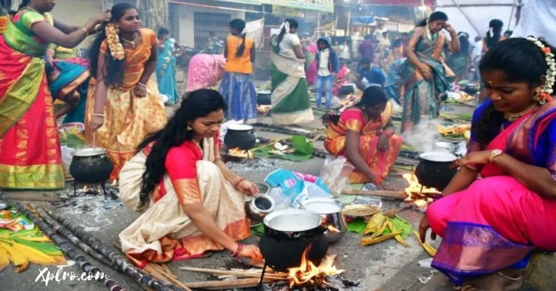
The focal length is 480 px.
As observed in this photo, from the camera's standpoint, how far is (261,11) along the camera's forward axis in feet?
58.5

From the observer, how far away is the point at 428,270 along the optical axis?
3258mm

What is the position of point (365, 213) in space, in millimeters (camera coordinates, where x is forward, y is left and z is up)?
(4090, -751, -579)

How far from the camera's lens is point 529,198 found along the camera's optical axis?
2.31 m

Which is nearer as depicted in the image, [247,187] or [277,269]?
[277,269]

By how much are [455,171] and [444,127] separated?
14.4 feet

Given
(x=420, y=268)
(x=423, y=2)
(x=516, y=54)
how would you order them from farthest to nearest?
(x=423, y=2) > (x=420, y=268) > (x=516, y=54)

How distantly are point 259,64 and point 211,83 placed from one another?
8593mm

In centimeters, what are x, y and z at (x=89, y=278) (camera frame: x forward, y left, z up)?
(311, 123, -87)

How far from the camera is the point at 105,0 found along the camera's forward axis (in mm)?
15312

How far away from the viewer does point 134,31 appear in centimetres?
499

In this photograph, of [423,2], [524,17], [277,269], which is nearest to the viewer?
[277,269]

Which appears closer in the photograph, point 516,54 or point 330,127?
point 516,54

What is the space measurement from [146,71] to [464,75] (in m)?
14.8

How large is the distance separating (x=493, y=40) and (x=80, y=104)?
8324 millimetres

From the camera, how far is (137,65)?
510 cm

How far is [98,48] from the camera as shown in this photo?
494cm

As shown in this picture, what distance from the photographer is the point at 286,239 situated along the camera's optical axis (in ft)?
8.74

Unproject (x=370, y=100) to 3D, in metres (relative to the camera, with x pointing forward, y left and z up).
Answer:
(4.86, -0.94, 0.46)

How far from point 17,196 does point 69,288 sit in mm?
2201

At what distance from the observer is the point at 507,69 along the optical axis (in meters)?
2.33

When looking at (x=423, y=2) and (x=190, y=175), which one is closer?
(x=190, y=175)

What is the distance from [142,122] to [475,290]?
3.85 m
